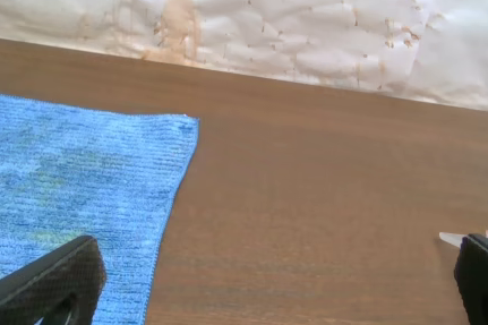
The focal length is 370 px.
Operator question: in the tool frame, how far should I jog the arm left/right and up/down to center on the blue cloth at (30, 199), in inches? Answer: Move the gripper 8.5 inches to the left and 4.8 inches down.
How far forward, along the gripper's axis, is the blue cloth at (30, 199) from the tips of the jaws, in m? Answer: Close to 0.162 meters.
